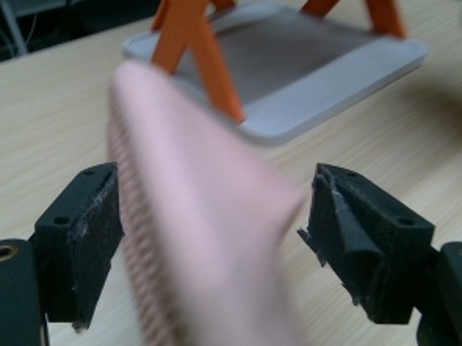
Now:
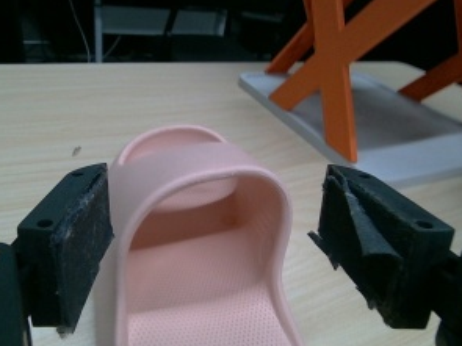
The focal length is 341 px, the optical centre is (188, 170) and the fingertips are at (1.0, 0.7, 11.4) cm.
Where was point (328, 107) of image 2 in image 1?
[200, 62]
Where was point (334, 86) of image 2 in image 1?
[199, 36]
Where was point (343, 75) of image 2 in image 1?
[202, 23]
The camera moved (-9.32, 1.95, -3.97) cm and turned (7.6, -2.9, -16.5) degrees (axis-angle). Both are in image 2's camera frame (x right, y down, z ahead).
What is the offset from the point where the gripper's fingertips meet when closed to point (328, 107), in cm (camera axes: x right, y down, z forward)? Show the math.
In image 1: (200, 62)
Lens distortion: small
Corrected for the turn = (200, 62) rotated by (-7.6, 2.9, 16.5) degrees = (240, 119)
Parallax in x = 240 − 328 = -88 px
Pixels from centre = 240 − 188 = 52 px
Depth = (focal length × move right − pixels from centre × move ahead) ÷ parallax = (341 × (-9.32) − 52 × (-3.97)) ÷ (-88) = (-3178.12 − (-206.44)) ÷ (-88) = -2971.68 ÷ (-88) = 33.8 cm
Right of the camera = (x − centre x) × depth ÷ focal length = (328 − 188) × 33.8 ÷ 341 = 13.9 cm
Down from the camera = (y − centre y) × depth ÷ focal length = (107 − 170) × 33.8 ÷ 341 = -6.2 cm
Offset = (right, down, depth) − fingertips = (13.9, -6.2, 33.8) − (1.0, 0.7, 11.4) = (12.9, -6.9, 22.4) cm
Between the fingers? no
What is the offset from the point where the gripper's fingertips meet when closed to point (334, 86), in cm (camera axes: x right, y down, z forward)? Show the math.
In image 1: (199, 36)
Lens distortion: small
Corrected for the turn = (199, 36) rotated by (-7.6, 2.9, 16.5) degrees = (245, 95)
Parallax in x = 245 − 334 = -89 px
Pixels from centre = 245 − 188 = 57 px
Depth = (focal length × move right − pixels from centre × move ahead) ÷ parallax = (341 × (-9.32) − 57 × (-3.97)) ÷ (-89) = (-3178.12 − (-226.29)) ÷ (-89) = -2951.83 ÷ (-89) = 33.2 cm
Right of the camera = (x − centre x) × depth ÷ focal length = (334 − 188) × 33.2 ÷ 341 = 14.2 cm
Down from the camera = (y − centre y) × depth ÷ focal length = (86 − 170) × 33.2 ÷ 341 = -8.2 cm
Offset = (right, down, depth) − fingertips = (14.2, -8.2, 33.2) − (1.0, 0.7, 11.4) = (13.2, -8.9, 21.8) cm
Between the fingers? no
